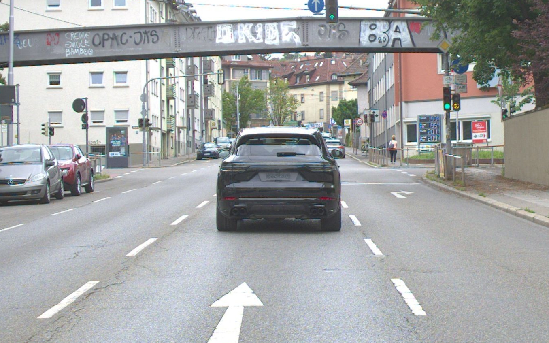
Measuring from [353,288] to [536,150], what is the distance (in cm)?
2549

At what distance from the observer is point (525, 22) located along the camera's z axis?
103ft

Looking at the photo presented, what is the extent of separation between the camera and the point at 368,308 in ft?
40.2

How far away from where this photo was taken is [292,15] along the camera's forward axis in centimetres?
5404

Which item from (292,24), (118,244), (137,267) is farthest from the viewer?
(292,24)

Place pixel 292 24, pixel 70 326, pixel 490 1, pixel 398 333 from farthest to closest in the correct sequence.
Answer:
1. pixel 292 24
2. pixel 490 1
3. pixel 70 326
4. pixel 398 333

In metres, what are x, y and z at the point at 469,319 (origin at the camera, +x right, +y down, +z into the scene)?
(1.61, 1.22, 11.49)

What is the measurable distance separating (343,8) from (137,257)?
31.3 meters

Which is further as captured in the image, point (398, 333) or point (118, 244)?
point (118, 244)

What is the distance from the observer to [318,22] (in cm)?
5412

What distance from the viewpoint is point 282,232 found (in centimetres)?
2142

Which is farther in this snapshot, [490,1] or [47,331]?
[490,1]

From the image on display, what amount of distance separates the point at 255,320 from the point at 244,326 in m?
0.35

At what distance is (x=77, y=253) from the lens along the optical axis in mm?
18692

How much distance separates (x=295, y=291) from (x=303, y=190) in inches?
284

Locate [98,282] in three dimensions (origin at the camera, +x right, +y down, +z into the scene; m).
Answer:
(-1.86, 1.16, 14.71)

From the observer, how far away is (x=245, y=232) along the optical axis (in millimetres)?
21490

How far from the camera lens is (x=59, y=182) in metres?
36.3

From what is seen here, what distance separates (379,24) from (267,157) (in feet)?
112

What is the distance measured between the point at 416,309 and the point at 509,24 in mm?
26579

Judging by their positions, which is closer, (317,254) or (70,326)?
(70,326)

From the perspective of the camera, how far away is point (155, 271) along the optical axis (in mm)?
15880

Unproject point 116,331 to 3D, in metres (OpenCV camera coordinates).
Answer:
(-1.26, 1.26, 11.10)
